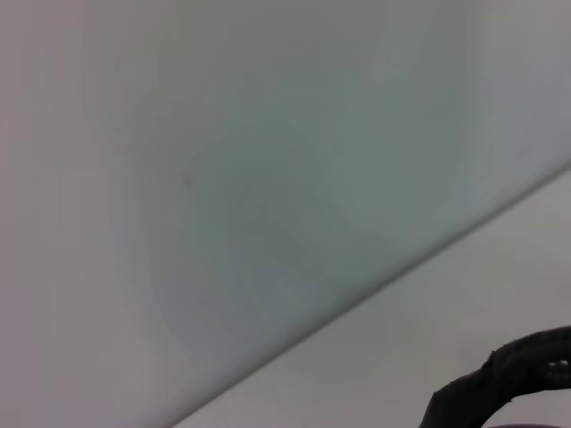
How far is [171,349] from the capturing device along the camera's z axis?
0.344 meters

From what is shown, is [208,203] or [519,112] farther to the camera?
[519,112]

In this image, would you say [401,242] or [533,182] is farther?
[533,182]

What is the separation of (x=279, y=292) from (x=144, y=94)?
181 millimetres

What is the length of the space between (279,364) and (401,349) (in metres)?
0.086

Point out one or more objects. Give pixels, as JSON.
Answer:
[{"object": "handle", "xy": [500, 382]}]

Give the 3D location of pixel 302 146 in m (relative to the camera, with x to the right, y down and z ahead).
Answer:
(0.014, -0.042, 0.330)

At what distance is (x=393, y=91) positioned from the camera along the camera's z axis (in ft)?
1.169

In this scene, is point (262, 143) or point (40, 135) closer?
point (40, 135)

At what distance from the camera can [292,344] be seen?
1.346 feet

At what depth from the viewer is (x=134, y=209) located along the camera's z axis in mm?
279

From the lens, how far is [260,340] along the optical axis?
0.394 meters

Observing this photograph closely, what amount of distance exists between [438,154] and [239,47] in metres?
0.210

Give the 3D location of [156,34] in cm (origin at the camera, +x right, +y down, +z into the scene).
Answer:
(-5.4, -8.1, 24.2)

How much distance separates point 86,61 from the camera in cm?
23.0

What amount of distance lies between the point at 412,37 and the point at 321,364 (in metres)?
0.225

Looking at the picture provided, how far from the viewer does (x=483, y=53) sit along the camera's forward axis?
0.396 m

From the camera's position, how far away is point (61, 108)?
9.17 inches
